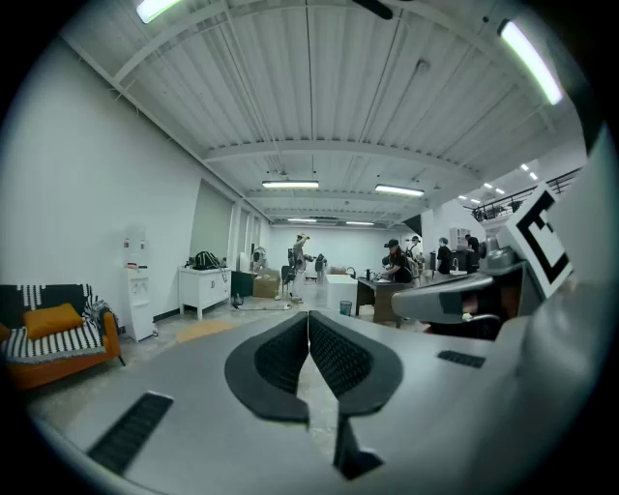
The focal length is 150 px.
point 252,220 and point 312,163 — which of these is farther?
point 252,220

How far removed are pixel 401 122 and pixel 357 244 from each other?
4216 mm

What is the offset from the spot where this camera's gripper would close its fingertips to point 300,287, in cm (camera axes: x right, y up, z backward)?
(-15.4, -98.9, -327.7)

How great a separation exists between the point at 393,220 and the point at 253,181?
4957mm

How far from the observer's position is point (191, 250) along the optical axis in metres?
2.393

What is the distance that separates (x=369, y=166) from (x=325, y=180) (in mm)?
1092

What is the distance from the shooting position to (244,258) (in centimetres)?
475.2

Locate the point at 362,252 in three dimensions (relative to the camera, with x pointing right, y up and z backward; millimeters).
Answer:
(2070, -331, -5220)

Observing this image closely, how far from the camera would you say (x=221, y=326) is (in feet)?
3.555

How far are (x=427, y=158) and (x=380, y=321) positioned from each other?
9.263 ft

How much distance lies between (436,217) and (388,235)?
2043 mm

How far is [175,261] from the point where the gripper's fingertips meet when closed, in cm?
277.3

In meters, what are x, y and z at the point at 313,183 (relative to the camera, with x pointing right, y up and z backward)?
(0.148, 1.216, -2.792)

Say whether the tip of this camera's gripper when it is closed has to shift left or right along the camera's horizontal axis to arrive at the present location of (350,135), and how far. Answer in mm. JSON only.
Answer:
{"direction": "right", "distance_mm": 660}

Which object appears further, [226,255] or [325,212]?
[325,212]

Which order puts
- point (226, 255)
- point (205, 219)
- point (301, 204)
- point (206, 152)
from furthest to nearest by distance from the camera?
point (301, 204), point (226, 255), point (205, 219), point (206, 152)

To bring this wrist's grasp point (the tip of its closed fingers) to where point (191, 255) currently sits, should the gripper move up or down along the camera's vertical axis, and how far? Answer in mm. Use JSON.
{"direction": "down", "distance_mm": 177}

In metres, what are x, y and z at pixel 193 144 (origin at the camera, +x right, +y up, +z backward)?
(-1.839, 1.630, -1.757)

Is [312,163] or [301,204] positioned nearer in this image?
[312,163]

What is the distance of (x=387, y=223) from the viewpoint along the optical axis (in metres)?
5.200

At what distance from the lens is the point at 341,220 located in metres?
5.183

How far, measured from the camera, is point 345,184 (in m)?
3.465

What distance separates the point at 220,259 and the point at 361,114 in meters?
4.100

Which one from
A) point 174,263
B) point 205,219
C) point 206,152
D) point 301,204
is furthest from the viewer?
point 301,204

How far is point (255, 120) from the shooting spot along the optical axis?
1.608 m

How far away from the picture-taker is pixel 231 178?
3100mm

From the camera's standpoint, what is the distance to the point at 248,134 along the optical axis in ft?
6.131
